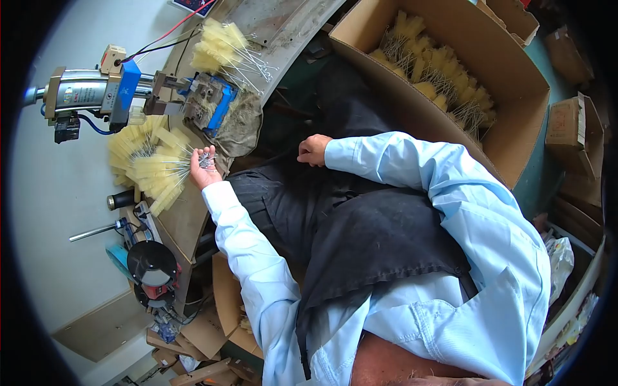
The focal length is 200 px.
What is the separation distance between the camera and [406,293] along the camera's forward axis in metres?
0.148

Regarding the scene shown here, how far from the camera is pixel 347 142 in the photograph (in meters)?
0.414

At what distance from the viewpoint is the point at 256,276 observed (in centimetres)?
34.4

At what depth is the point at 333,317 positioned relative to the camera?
184 mm

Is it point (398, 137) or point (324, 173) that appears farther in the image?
point (324, 173)

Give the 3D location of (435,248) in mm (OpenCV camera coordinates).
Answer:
(122, 61, 169)

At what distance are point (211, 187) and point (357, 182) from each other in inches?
13.62

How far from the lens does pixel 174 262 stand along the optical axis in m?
0.625

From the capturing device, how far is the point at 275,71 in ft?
1.310

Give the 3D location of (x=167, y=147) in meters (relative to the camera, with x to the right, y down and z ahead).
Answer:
(-0.451, -0.126, 0.468)

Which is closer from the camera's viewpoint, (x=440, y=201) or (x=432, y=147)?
(x=440, y=201)

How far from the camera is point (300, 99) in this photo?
3.852ft

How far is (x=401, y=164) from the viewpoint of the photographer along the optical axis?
35.7 centimetres

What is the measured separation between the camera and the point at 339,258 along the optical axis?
0.217 m

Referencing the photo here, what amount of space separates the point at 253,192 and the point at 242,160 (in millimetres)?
405

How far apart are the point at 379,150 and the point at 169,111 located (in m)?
0.536

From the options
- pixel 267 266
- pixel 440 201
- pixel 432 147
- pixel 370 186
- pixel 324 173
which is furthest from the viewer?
pixel 324 173

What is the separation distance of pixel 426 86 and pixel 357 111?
0.364 m

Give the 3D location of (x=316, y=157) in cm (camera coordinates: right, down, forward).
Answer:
(0.3, -7.3, 45.5)

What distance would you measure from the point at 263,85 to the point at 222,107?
122 millimetres

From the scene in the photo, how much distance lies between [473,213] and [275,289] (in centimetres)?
32.2

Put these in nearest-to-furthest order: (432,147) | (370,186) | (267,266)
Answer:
(432,147), (267,266), (370,186)
